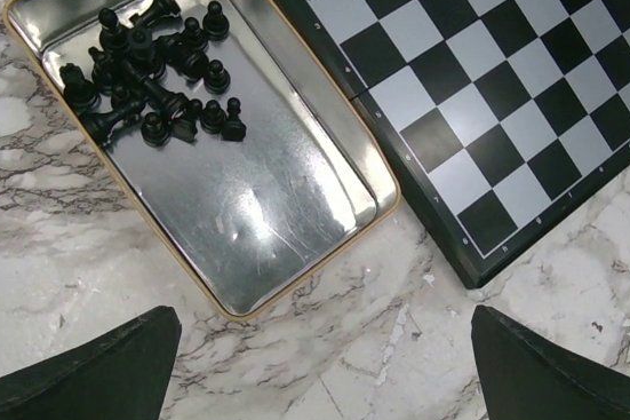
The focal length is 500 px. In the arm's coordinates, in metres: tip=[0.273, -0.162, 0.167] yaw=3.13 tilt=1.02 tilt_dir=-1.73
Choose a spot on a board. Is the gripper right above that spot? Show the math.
Board: at (516, 77)
Where the gripper would land: (275, 319)
Offset right in the image ~ 0.156 m
Offset up in the image ~ 0.160 m
Image right, in the arm's axes = (cos(yaw), sin(yaw)) = (cos(3.13), sin(3.13)) = (-1.000, 0.012)
Image up, in the arm's axes = (-sin(yaw), cos(yaw)) = (-0.012, -1.000)
Move = offset right * image right + offset up * image up = 0.156 * (-1.000, 0.012) + 0.160 * (-0.012, -1.000) = (-0.158, -0.158) m
Goal = tip + move = (0.273, -0.162) + (-0.158, -0.158) = (0.115, -0.320) m
Distance to move = sqrt((-0.158)**2 + (-0.158)**2) = 0.223 m
Lined up (within 0.02 m)? 0.223 >= 0.02, so no
